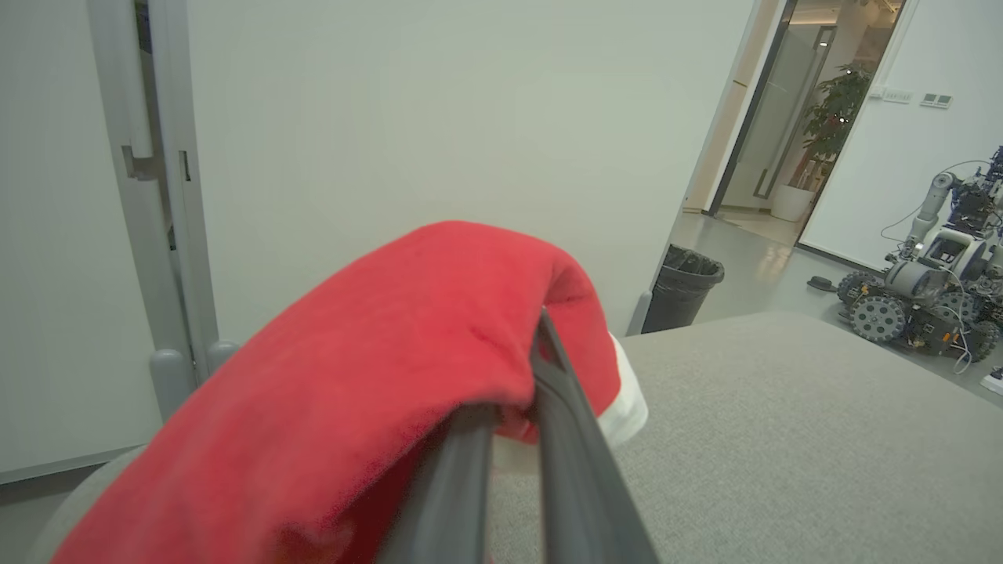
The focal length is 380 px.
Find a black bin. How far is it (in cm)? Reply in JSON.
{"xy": [682, 287], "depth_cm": 104.3}
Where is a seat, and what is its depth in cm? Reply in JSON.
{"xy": [783, 438], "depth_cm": 35.2}
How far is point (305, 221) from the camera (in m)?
0.545
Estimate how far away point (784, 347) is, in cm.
53.4
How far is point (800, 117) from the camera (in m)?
3.504
